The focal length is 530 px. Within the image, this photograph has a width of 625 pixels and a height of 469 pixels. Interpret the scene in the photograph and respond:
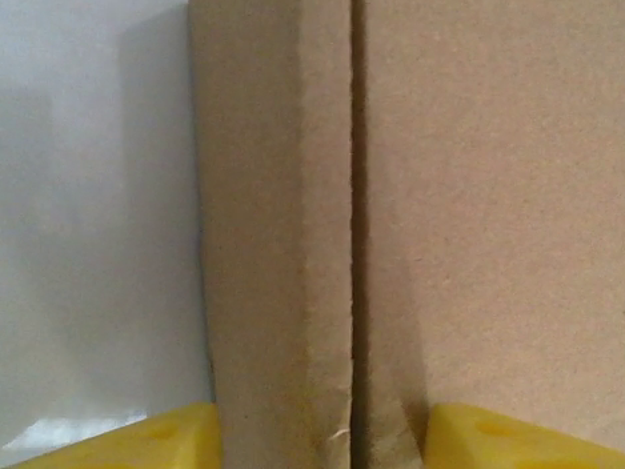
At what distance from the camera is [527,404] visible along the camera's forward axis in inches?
4.34

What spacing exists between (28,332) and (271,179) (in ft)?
0.192

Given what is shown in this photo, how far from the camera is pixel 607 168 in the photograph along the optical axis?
0.115 m

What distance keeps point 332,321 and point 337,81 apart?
1.42 inches

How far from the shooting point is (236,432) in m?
0.109

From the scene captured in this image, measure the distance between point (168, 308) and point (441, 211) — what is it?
2.50 inches

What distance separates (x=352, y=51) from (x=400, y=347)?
4.8cm

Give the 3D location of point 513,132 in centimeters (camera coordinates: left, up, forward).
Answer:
(-3.8, 1.9, 9.7)

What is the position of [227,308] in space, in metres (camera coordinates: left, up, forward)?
(0.017, -0.015, 0.105)

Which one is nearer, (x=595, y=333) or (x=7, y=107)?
(x=7, y=107)

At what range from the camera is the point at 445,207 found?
0.297 feet

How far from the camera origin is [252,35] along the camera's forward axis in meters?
0.084

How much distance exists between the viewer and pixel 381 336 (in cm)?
8.6

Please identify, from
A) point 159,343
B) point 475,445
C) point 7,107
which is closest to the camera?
point 475,445

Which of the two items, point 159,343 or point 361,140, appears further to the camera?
point 159,343

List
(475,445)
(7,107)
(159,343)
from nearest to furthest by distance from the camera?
(475,445), (7,107), (159,343)

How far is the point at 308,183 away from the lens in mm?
76

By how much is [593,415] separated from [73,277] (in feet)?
0.401

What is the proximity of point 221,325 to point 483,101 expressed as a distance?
6.7 cm

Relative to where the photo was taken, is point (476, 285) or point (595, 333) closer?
point (476, 285)

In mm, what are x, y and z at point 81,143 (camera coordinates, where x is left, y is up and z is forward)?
(45, 18, 102)

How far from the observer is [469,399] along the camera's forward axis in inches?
3.94

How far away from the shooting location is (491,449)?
2.81 inches
